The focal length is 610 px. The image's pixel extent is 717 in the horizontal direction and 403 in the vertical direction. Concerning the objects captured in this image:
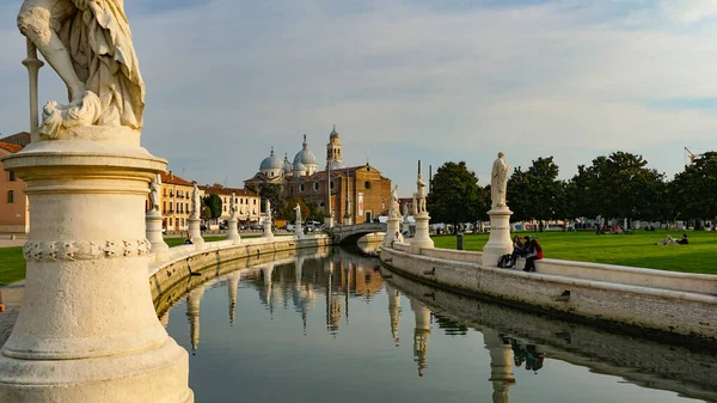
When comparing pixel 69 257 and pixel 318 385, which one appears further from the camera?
pixel 318 385

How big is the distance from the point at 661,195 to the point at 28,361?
6814 centimetres

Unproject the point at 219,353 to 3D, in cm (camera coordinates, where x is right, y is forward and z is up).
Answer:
(-277, 1207, -302)

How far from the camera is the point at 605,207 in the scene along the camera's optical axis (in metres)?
64.5

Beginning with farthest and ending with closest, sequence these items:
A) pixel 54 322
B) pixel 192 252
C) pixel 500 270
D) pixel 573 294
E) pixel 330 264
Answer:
pixel 330 264, pixel 192 252, pixel 500 270, pixel 573 294, pixel 54 322

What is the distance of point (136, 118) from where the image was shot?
5074 mm

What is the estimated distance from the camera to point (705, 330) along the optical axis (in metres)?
11.1

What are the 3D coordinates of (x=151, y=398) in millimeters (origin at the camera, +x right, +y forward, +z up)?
(-1564, 4578, -1488)

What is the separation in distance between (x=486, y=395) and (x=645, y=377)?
2812 millimetres

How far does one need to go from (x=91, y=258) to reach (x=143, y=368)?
3.03ft

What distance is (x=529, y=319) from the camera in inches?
595

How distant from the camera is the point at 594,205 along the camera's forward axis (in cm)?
6700

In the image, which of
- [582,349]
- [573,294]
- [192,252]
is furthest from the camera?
[192,252]

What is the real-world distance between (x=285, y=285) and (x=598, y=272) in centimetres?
1446

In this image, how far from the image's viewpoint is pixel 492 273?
1822 cm

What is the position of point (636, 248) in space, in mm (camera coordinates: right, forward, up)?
(11762, 25688, -1973)

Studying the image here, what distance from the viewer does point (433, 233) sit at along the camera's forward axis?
7206 cm

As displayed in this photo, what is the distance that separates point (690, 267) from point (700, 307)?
6.19m

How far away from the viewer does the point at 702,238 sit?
113 ft

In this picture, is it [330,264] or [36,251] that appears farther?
[330,264]

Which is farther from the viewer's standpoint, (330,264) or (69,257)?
(330,264)

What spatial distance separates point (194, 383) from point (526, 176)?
60.8m

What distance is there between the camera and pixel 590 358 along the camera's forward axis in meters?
11.3
